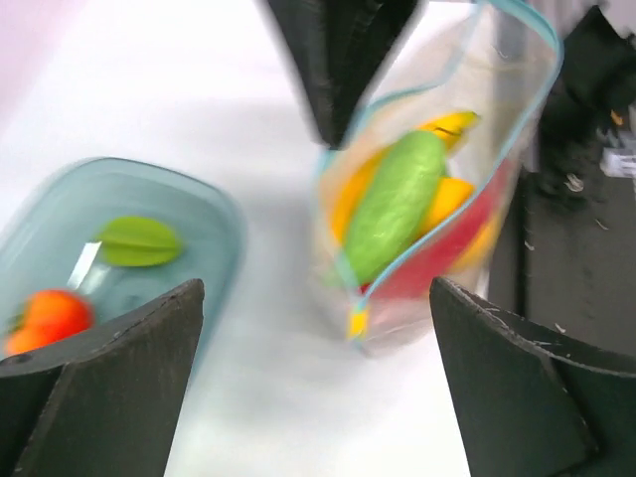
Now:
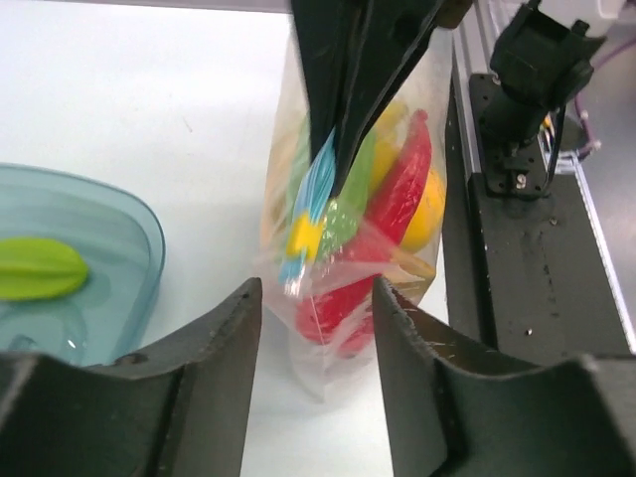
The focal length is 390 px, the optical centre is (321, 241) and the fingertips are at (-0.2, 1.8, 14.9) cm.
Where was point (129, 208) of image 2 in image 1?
[212, 198]
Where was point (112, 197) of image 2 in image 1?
[199, 189]
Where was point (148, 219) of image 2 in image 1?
[228, 207]
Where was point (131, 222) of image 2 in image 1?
[214, 209]
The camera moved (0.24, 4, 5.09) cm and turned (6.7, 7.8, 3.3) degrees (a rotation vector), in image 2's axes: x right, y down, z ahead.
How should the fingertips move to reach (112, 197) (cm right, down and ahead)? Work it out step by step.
Match in image 1: (199, 189)
Lens distortion: small
Corrected for the turn = (199, 189) rotated by (-6.7, -7.8, -3.3) degrees = (137, 242)
Shift in y = 242 - 197 = 45 px
Pixels from centre = 242 - 241 = 1 px
Depth = (focal length · move down - pixels from centre · move ahead) / shift = (390 · 4 - 1 · 5.09) / 45 = (1560 - 5.09) / 45 = 1554.91 / 45 = 34.6 cm
Right of the camera ≈ -18.7 cm
Down from the camera ≈ -4.0 cm
From the fingertips = (right, down, depth) - fingertips = (-18.7, -4.0, 34.6) - (-0.2, 1.8, 14.9) = (-18.5, -5.8, 19.7) cm
Would the fingertips close on that exact spot? no
